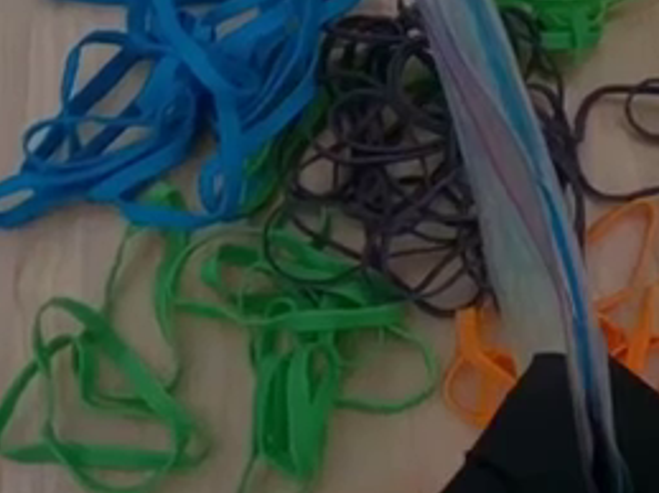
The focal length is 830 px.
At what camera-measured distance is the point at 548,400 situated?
0.085 meters

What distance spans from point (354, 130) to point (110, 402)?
11.8 centimetres

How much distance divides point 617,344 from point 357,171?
0.347 feet

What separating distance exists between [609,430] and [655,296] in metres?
0.204

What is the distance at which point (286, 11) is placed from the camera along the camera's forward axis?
29.1 centimetres

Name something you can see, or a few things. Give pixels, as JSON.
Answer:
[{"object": "rubber bands", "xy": [278, 161]}]

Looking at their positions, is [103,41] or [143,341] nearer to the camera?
[143,341]

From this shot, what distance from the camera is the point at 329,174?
293mm

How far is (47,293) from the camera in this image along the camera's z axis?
11.70 inches

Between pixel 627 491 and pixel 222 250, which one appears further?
pixel 222 250

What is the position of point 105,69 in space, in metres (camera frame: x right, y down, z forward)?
(-0.077, -0.063, 0.315)

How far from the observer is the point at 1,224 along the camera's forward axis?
0.303 metres

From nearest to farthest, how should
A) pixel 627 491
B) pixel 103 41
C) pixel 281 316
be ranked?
pixel 627 491, pixel 281 316, pixel 103 41

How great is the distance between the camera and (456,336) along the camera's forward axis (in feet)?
0.874

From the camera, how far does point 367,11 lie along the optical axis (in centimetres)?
31.3

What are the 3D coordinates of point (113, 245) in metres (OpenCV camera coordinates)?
(-0.070, 0.000, 0.299)

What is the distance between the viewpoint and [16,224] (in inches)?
12.02

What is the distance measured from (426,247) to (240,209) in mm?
62
